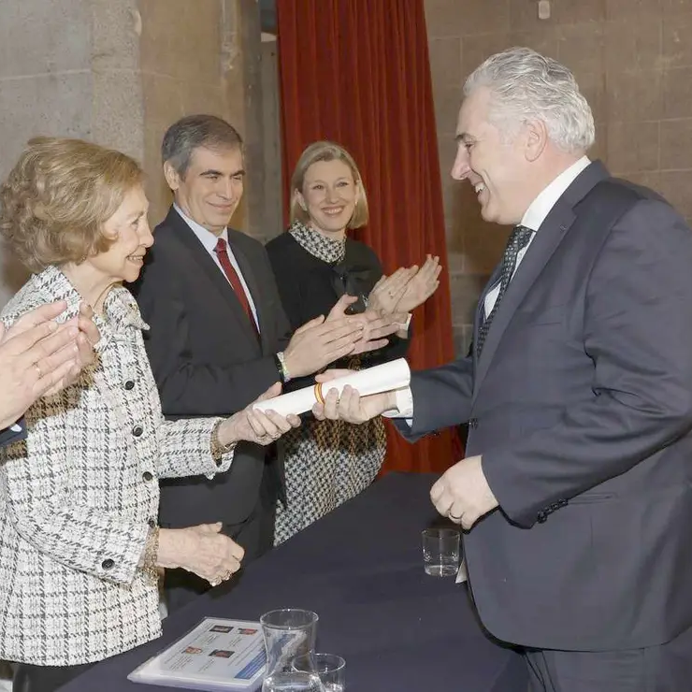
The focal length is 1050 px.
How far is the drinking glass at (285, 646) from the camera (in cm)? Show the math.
Edge pixels: (281, 608), (281, 670)
Physical size ≈ 10.2 cm
Apparent size = 670 − 608 = 62 px
Distance from the camera = focal length × physical size / apparent size = 1050 × 10.2 / 62 = 172.7 cm
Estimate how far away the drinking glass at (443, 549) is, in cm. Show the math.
Edge pixels: (441, 526), (441, 577)
Physical size ≈ 11.4 cm
Apparent size = 577 − 526 = 51 px
Distance from the camera = focal length × physical size / apparent size = 1050 × 11.4 / 51 = 234.7 cm
